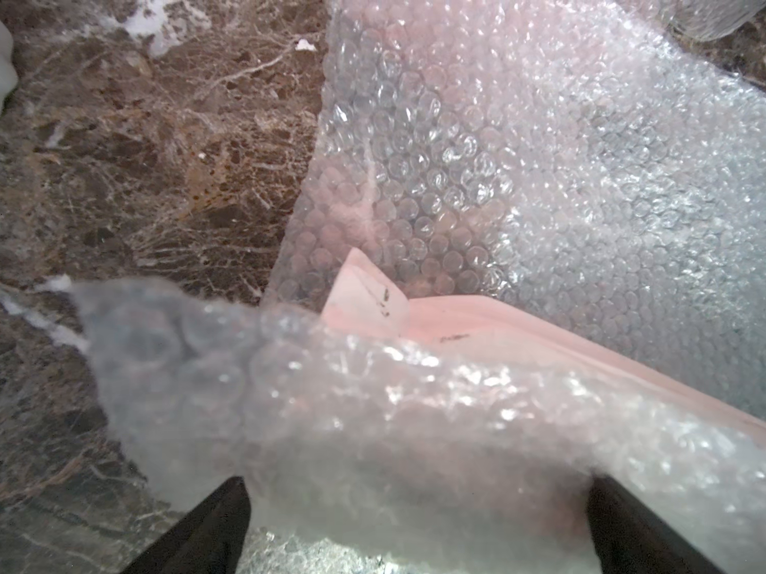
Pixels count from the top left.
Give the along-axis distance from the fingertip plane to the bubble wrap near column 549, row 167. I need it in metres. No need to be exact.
0.14 metres
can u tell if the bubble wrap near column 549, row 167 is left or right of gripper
right
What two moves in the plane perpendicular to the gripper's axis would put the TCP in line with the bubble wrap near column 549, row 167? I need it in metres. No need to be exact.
0.07 metres to the right / 0.06 metres up
